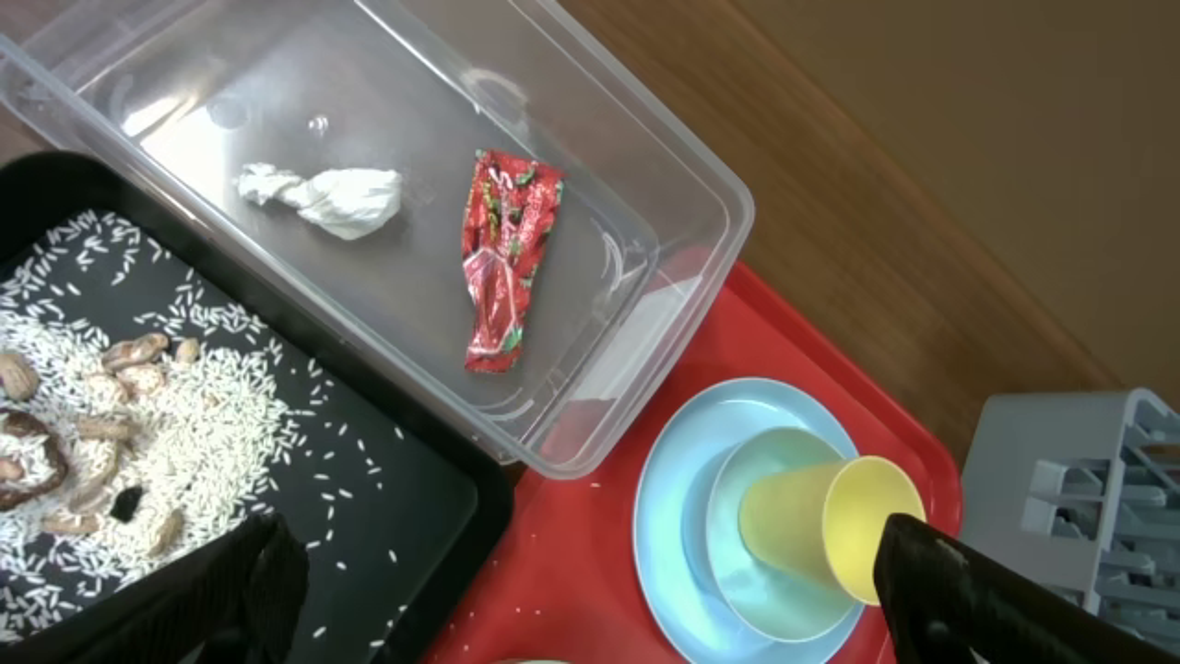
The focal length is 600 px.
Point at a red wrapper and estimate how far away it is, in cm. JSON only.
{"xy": [513, 200], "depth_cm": 35.8}
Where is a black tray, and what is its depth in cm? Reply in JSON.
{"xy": [436, 517], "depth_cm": 31.9}
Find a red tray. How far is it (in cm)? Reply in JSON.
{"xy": [555, 607], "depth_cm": 33.3}
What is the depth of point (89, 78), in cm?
30.0
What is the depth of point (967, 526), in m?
0.448
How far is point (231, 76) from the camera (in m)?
0.326
